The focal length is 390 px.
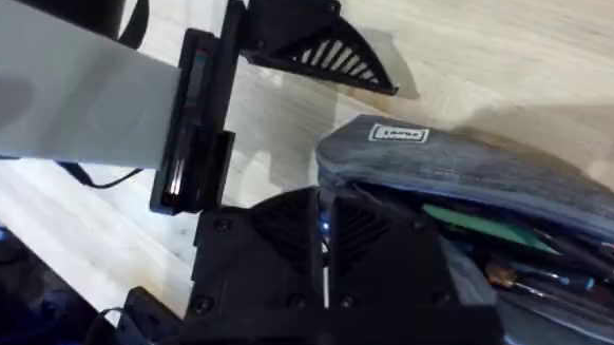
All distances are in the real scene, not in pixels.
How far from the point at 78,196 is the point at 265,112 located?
0.932 feet

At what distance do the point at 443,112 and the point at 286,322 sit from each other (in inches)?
9.24

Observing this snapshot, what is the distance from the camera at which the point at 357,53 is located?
23.0 cm

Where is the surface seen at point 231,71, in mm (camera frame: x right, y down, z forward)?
(-41, -55, 211)

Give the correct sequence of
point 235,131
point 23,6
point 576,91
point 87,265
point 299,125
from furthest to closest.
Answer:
point 87,265, point 235,131, point 299,125, point 576,91, point 23,6

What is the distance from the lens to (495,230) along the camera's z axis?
218mm

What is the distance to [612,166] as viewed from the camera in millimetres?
246

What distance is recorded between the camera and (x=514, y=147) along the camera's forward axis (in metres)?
0.272

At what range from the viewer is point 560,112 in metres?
0.258

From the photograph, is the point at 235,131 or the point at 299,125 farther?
the point at 235,131

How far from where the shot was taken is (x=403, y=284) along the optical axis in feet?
0.396

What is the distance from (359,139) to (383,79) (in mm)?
41

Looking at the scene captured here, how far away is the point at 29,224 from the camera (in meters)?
0.531

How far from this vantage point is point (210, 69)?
0.673 ft

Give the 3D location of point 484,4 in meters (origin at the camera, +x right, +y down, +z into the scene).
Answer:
(0.129, -0.122, 0.274)

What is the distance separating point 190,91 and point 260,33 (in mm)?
51

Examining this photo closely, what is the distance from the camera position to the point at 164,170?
0.206 meters

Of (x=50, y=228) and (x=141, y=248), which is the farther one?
(x=50, y=228)

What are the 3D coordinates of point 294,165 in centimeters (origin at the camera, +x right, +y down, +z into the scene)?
(-1.1, -0.7, 35.0)

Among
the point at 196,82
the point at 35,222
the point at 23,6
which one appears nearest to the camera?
the point at 23,6

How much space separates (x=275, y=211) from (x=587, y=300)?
0.189m

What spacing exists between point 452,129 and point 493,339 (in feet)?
0.707

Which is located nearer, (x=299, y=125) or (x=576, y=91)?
(x=576, y=91)
